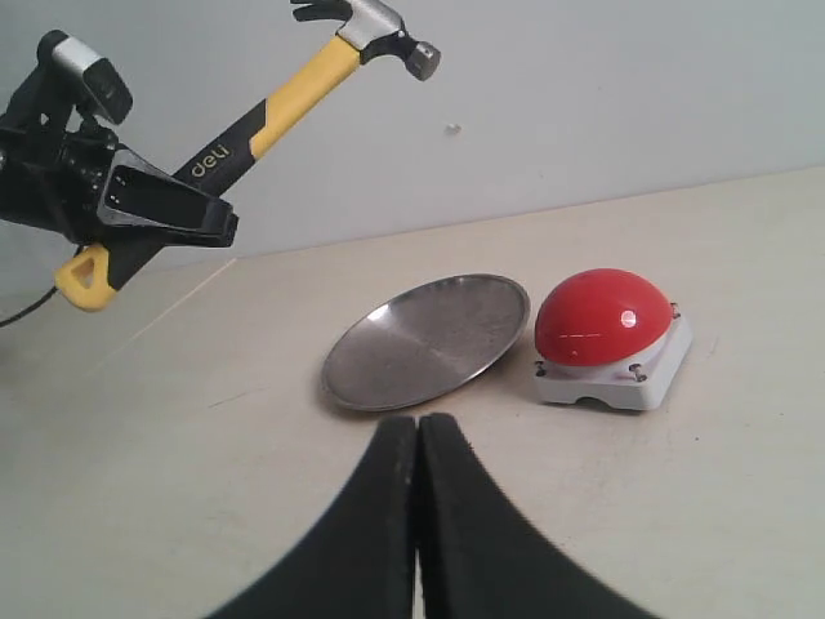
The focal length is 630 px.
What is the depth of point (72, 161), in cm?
39.7
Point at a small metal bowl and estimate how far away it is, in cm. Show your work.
Position in the image: (422, 344)
Edge pixels: (326, 392), (525, 293)
Size in pixels = sqrt((525 - 326)^2 + (392 - 293)^2) = 222 px
Actual size: about 20.2 cm
Distance from the camera = focal length * actual size / size in pixels = 630 * 20.2 / 222 = 57.3 cm
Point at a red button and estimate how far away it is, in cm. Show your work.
Position in the image: (602, 315)
Edge pixels: (538, 317), (672, 317)
Size in pixels = 672 - 538 = 134 px
Actual size: about 8.6 cm
Distance from the camera = focal length * actual size / size in pixels = 630 * 8.6 / 134 = 40.4 cm
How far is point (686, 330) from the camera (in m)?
0.437
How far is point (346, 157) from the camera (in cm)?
87.4
